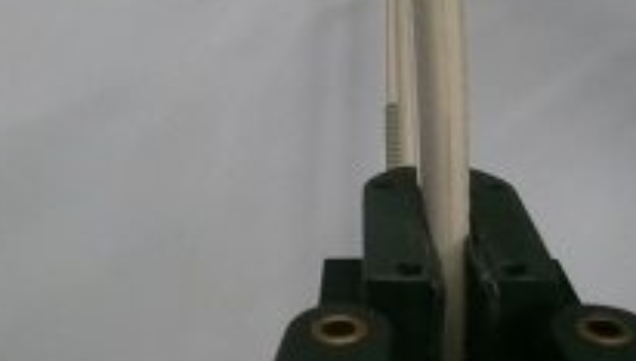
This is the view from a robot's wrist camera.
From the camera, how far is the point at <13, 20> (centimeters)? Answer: 27.9
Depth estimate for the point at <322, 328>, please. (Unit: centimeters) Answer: 7.1
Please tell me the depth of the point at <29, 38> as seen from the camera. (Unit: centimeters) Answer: 27.4
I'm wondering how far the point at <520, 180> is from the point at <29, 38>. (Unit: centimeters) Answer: 20.7
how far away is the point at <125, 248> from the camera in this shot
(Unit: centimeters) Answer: 22.2
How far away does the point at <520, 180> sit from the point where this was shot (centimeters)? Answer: 27.2
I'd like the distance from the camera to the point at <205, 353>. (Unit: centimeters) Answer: 20.3
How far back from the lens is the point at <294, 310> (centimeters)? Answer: 21.7
